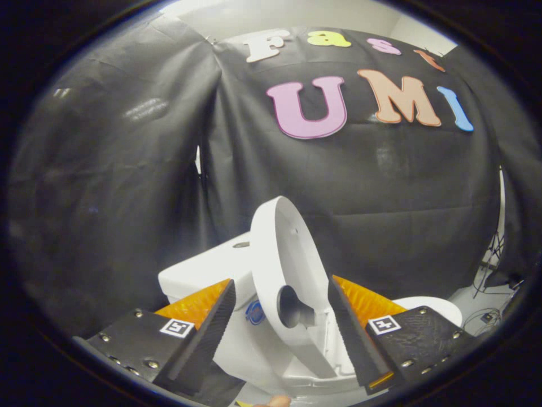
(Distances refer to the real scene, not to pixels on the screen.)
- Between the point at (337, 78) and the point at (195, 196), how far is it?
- The 3D distance between the point at (195, 196) and the point at (337, 78) comes to 78.4 centimeters.
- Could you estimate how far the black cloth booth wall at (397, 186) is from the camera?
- The distance between the lens and the black cloth booth wall at (397, 186) is 55.7 centimeters.
